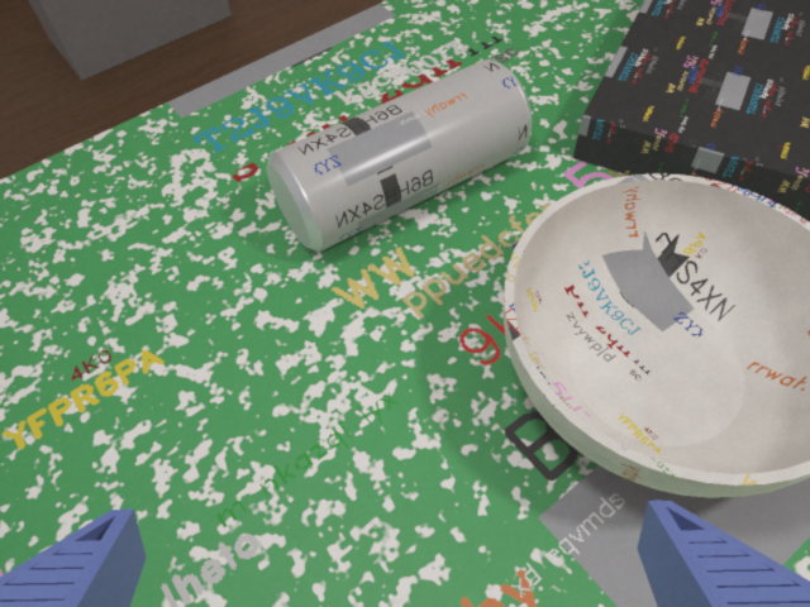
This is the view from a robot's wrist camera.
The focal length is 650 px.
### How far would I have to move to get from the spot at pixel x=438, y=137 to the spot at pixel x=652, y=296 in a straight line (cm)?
~12.8cm

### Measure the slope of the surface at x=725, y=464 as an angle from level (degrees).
~42 degrees

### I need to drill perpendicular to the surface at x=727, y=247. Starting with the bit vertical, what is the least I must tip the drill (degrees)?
~62 degrees

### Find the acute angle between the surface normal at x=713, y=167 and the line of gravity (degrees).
~90 degrees

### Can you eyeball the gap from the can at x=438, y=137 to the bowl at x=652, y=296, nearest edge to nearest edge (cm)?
~6.4cm

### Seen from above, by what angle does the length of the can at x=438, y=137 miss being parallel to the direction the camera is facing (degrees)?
~62 degrees

